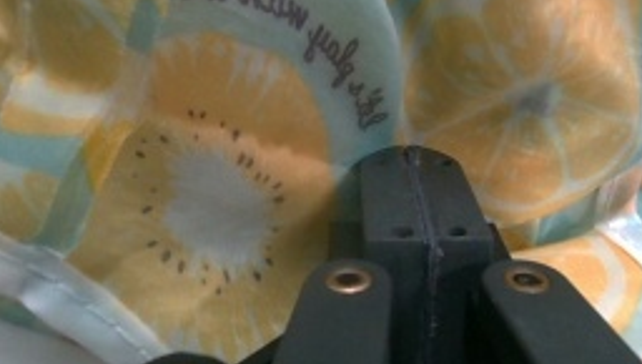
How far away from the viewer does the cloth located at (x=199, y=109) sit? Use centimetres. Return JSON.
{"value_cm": 8.8}
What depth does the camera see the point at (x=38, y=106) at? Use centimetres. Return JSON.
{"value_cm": 10.8}
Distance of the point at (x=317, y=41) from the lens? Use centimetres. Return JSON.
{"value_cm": 8.6}
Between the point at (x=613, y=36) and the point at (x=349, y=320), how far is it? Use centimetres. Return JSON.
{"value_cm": 7.3}
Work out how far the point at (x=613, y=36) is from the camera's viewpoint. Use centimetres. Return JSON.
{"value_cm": 9.6}
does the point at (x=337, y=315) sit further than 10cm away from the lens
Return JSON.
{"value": false}
